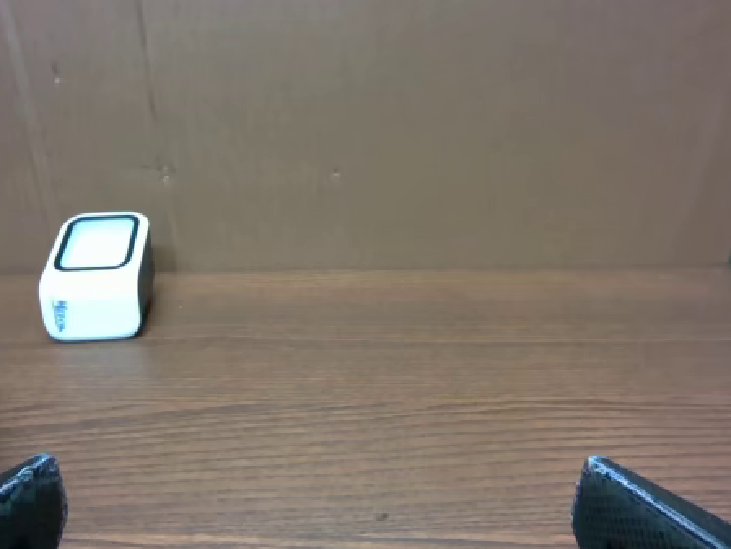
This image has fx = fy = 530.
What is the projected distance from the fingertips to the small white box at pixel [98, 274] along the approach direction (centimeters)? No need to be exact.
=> Around 38 centimeters forward.
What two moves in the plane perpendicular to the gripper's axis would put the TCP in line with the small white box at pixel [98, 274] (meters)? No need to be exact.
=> Shift 0.20 meters left and 0.12 meters down.
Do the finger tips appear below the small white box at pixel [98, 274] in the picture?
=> Yes.
